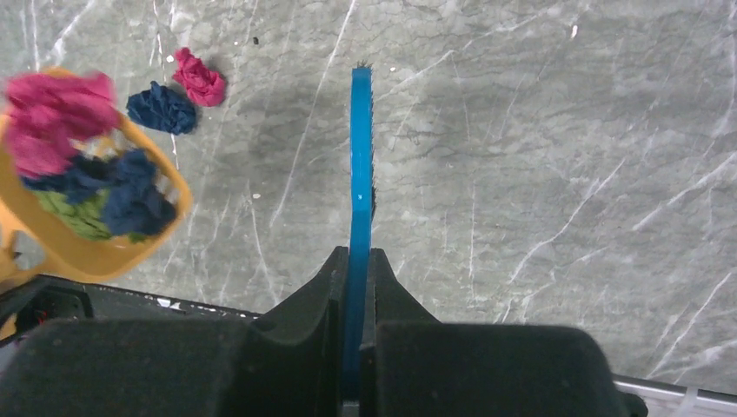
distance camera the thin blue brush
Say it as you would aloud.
Sixteen centimetres
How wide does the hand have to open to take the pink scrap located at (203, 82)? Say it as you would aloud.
Three centimetres
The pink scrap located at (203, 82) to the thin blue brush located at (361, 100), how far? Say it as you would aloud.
Twenty-two centimetres
